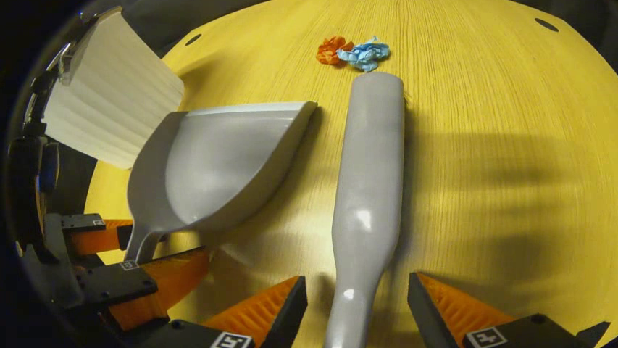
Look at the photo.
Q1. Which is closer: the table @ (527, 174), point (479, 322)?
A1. Point (479, 322).

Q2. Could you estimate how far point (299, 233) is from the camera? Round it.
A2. Approximately 18 cm.

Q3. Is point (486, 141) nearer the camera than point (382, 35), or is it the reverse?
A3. Point (486, 141) is the nearer one.

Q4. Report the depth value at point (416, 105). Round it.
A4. Around 18 cm.

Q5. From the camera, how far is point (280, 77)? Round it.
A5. The camera is 26 cm from point (280, 77).

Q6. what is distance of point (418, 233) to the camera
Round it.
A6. Approximately 15 cm.

